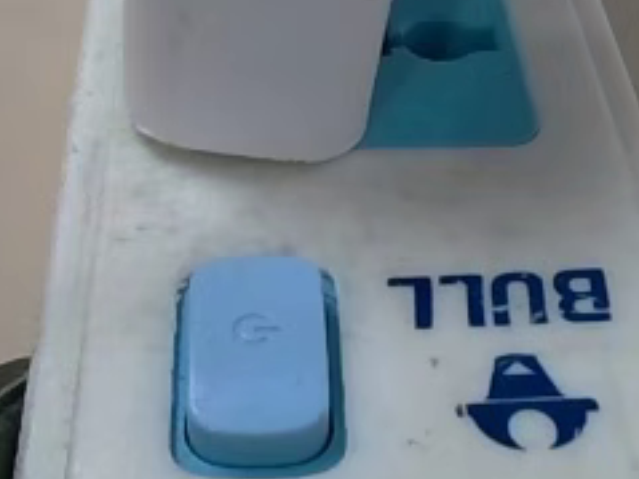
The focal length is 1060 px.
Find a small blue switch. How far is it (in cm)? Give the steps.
Position in the image: (252, 341)
Endpoints: (185, 362), (327, 362)
Span in the image = 327 - 185 = 142 px
Physical span ~ 1.1 cm
Distance = focal length * physical span / span in the image = 1060 * 1.1 / 142 = 8.2 cm
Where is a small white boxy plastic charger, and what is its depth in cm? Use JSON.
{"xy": [389, 453], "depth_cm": 7.8}
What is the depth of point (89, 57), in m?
0.108
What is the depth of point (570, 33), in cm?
11.0
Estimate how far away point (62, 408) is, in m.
0.080
